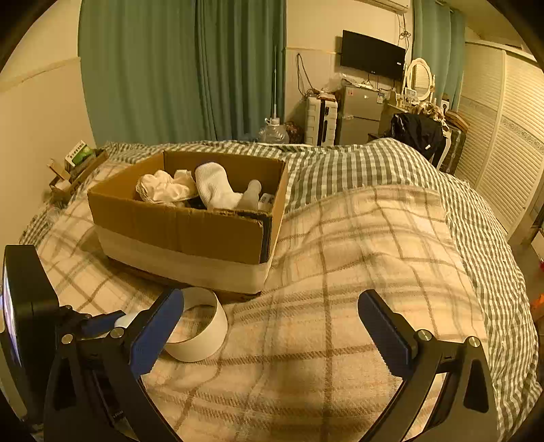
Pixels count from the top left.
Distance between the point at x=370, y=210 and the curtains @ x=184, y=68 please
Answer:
82 inches
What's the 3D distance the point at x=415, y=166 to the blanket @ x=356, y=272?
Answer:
12 inches
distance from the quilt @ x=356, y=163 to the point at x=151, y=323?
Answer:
15 inches
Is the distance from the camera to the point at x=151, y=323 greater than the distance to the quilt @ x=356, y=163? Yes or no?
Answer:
No
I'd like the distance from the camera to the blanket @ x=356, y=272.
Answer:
7 inches
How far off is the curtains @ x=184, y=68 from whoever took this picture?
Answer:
55 inches
